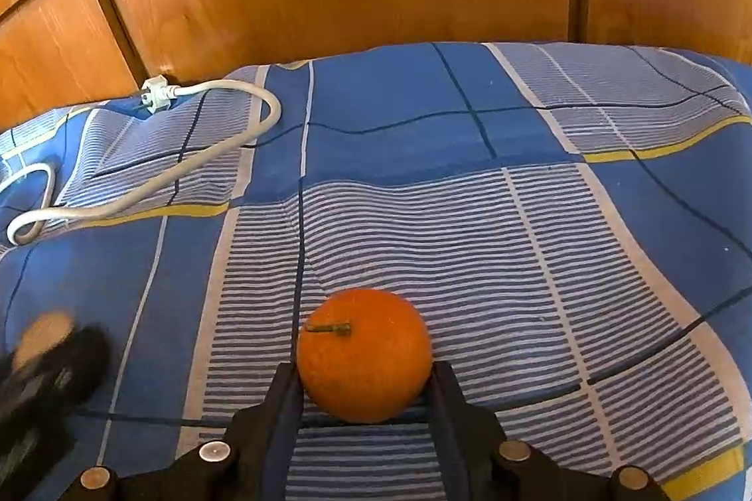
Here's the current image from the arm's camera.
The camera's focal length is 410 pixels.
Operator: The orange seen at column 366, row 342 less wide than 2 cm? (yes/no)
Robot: No
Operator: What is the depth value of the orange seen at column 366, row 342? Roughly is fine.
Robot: 11 cm
